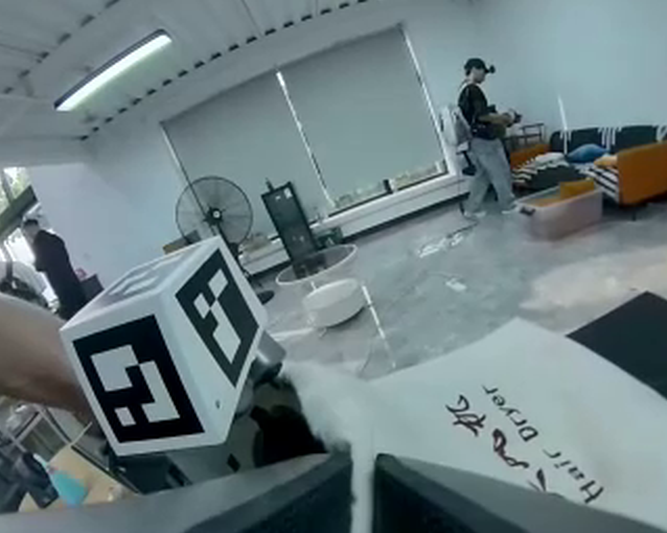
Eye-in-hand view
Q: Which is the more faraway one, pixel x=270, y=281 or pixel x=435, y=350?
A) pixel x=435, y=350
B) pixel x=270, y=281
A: B)
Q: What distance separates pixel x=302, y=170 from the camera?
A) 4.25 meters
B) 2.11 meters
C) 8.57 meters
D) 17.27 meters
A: A)
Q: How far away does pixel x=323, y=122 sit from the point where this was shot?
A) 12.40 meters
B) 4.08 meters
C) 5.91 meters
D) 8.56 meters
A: B)
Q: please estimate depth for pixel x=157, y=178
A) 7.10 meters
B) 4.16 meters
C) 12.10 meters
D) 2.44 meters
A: B)
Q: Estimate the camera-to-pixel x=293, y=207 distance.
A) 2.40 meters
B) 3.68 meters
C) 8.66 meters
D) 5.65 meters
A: B)
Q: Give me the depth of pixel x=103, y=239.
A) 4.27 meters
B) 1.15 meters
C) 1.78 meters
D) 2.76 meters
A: A)
